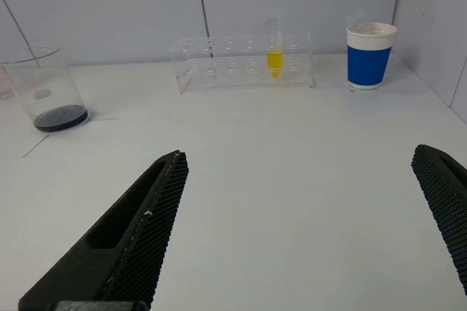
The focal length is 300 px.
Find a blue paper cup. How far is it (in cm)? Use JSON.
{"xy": [369, 36], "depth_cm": 44.5}
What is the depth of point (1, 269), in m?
0.255
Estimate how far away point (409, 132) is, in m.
0.397
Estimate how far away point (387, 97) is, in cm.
47.8
